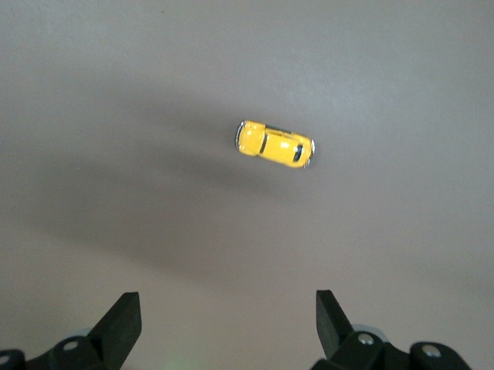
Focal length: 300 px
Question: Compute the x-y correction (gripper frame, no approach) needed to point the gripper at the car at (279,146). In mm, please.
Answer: Right by 54 mm and up by 85 mm

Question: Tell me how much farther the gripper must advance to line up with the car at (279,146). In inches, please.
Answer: About 9.9 in

